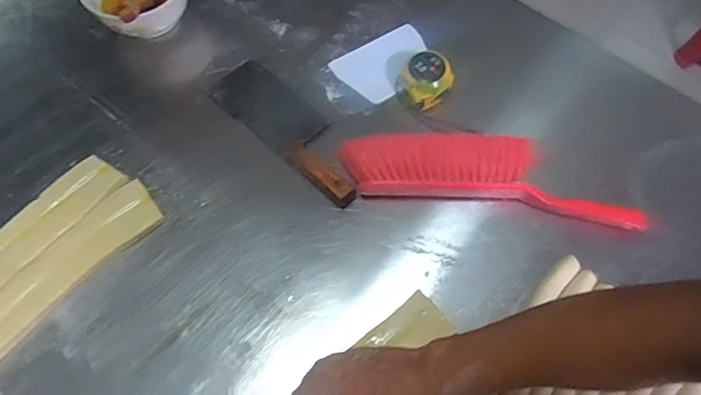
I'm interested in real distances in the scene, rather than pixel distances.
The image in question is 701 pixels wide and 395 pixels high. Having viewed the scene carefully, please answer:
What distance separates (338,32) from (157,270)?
0.455m

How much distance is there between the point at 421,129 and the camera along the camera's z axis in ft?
2.322

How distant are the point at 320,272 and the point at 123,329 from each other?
241 mm

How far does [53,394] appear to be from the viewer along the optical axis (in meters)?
0.574

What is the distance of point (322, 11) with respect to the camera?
2.678 ft

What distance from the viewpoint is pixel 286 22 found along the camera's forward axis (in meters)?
0.809

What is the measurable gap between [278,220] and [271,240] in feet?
0.093

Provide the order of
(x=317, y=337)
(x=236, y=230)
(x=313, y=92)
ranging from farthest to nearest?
(x=313, y=92) > (x=236, y=230) > (x=317, y=337)

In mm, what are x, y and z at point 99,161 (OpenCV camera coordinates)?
(-342, -50, 696)

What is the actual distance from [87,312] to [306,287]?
0.862 ft

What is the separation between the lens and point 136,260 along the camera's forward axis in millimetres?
645

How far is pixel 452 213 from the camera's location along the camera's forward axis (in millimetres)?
654

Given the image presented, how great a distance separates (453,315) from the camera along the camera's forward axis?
59.6 centimetres

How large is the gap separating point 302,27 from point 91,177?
0.385 meters

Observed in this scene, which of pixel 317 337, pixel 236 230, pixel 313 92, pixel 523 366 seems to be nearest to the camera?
pixel 523 366

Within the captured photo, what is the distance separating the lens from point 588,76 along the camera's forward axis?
787 millimetres

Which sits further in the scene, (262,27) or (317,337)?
(262,27)

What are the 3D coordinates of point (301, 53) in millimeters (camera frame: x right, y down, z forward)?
(-76, -225, 779)

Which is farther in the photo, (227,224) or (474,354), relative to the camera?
(227,224)

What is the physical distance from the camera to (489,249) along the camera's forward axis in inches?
24.75

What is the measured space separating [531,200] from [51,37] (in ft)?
2.546

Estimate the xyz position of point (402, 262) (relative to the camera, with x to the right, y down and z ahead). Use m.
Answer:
(0.067, 0.083, 0.630)

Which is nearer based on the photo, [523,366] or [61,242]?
[523,366]
